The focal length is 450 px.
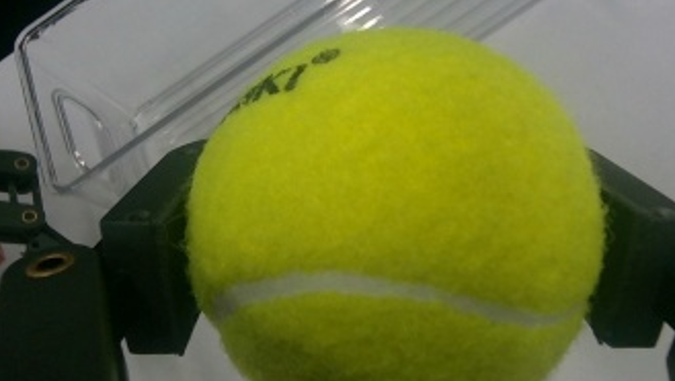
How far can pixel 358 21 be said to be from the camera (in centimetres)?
24.4

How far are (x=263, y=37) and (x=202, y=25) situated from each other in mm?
35

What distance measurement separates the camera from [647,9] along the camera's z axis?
0.200m

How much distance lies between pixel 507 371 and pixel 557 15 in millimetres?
205

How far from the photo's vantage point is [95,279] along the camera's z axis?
0.067 metres

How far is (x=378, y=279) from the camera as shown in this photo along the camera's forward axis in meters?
0.056

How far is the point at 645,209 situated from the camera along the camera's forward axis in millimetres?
71

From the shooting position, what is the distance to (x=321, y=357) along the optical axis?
0.197 ft

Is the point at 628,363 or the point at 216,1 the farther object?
the point at 216,1

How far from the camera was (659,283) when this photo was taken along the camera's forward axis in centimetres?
7.2

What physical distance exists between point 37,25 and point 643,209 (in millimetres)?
247

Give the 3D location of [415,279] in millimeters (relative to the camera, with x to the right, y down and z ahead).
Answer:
(10, 11, 56)

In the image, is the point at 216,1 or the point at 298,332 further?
the point at 216,1

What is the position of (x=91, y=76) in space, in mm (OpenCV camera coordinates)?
(-132, -61, 238)

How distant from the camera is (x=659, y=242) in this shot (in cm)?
7.0

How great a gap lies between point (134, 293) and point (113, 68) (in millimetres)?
207

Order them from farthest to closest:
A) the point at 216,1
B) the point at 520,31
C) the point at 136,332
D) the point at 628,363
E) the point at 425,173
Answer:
1. the point at 216,1
2. the point at 520,31
3. the point at 628,363
4. the point at 136,332
5. the point at 425,173

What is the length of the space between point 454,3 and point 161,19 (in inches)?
6.17

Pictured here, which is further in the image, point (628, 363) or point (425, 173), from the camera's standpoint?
point (628, 363)

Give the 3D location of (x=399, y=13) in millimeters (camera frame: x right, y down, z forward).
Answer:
(34, -96, 238)

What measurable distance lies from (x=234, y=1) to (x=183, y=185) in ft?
0.685

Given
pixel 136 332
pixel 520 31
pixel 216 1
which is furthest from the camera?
pixel 216 1

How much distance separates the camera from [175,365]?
0.679 ft
